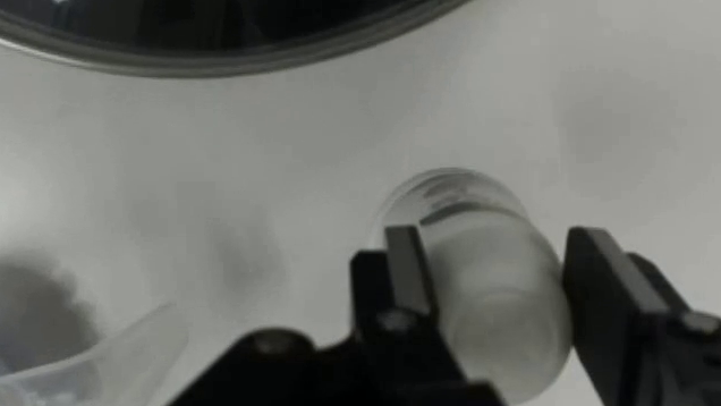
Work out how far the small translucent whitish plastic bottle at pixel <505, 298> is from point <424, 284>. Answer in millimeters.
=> That's roughly 21 millimeters.
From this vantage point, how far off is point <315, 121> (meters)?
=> Looks like 0.30 meters.
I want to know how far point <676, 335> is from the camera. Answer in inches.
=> It's roughly 5 inches from the lens.
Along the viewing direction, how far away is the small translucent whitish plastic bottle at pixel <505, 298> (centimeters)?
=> Approximately 16 centimeters.
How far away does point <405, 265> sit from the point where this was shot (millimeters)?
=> About 148 millimeters.
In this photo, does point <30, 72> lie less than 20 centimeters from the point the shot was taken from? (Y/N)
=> N.
